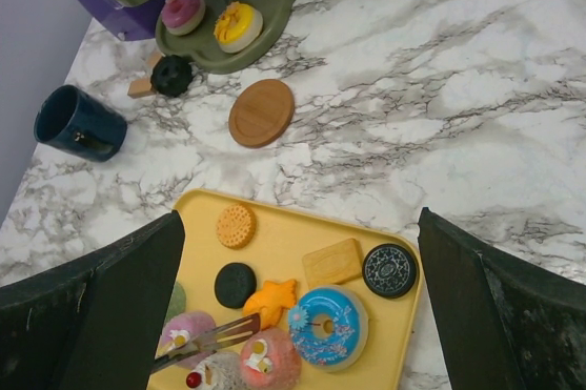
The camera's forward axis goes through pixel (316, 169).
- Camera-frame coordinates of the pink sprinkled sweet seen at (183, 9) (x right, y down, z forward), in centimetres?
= -19.5, -23.4, 60.3
